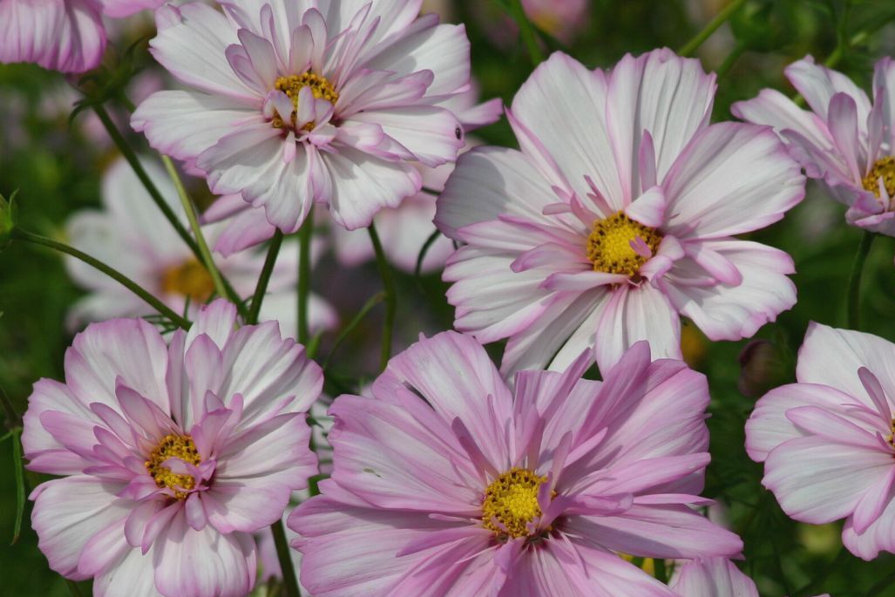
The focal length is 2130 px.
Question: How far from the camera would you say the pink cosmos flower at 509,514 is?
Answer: Close to 402 mm.

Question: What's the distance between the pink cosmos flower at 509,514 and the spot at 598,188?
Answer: My estimate is 86 mm.

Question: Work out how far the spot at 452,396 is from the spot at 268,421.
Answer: Looks like 39 mm.

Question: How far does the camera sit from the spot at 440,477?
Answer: Looks like 406 mm.

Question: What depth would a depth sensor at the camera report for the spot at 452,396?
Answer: It's roughly 405 mm from the lens.

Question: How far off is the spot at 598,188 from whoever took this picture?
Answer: The depth is 449 mm.

